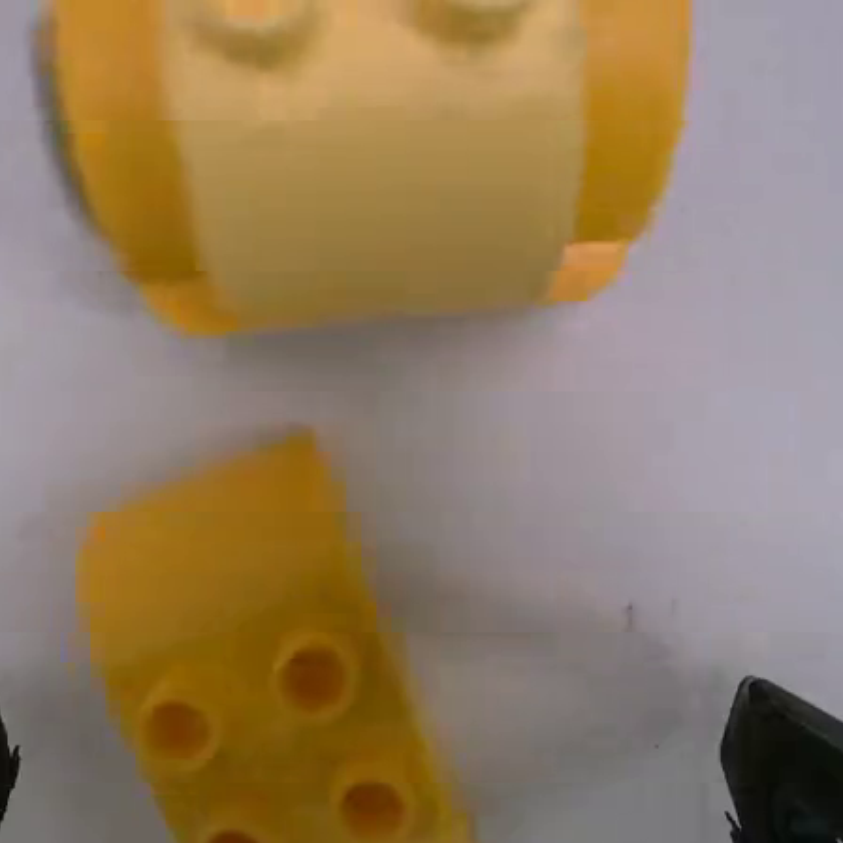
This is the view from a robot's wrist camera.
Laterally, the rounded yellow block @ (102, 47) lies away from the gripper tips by 2.2cm left.
